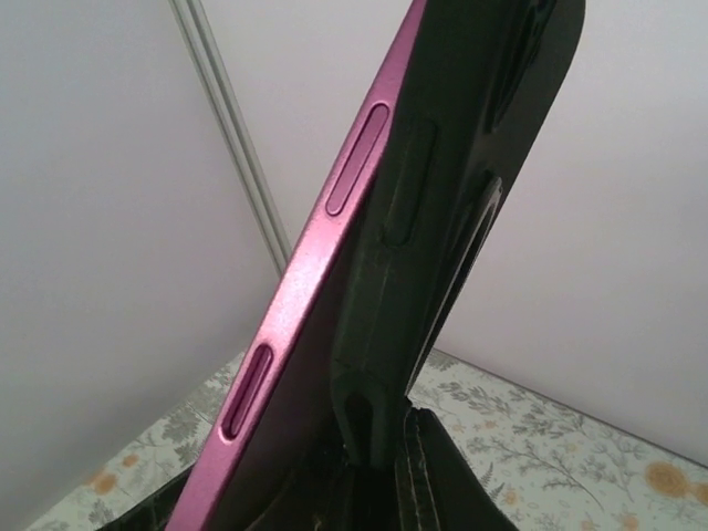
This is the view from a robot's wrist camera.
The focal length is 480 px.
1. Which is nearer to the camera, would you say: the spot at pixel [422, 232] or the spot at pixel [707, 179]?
the spot at pixel [422, 232]
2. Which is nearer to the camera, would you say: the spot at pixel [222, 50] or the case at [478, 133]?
the case at [478, 133]
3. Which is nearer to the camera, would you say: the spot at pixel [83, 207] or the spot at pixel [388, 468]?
the spot at pixel [388, 468]
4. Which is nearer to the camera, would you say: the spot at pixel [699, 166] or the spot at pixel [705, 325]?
the spot at pixel [699, 166]
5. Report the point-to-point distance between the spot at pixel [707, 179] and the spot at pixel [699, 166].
1.2 centimeters
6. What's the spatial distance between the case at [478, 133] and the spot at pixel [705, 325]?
46.2 centimeters
